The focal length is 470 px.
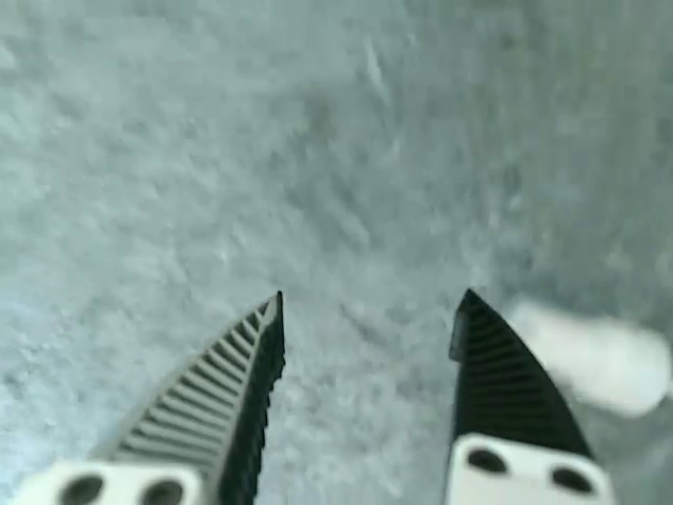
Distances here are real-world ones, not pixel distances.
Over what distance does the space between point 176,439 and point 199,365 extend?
0.067 feet

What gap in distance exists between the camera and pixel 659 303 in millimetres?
137

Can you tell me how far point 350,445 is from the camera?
0.16 meters

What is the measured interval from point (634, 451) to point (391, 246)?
0.339 ft

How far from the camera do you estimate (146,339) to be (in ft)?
0.49

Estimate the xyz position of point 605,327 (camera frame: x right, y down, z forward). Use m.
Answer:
(0.078, 0.019, 0.138)

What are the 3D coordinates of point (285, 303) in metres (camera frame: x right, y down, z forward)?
(-0.016, 0.013, 0.144)

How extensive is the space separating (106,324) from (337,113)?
9.7cm

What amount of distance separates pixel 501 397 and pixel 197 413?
59 millimetres

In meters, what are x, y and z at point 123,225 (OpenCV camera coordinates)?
(-0.063, -0.011, 0.140)

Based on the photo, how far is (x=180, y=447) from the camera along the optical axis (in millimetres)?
83

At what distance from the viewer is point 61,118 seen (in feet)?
0.43

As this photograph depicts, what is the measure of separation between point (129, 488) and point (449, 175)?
4.08 inches

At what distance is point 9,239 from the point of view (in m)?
0.14

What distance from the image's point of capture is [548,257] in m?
0.14

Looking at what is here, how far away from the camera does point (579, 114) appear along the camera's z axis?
124 millimetres

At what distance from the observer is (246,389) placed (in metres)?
0.10

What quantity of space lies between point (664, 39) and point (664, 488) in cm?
13.8
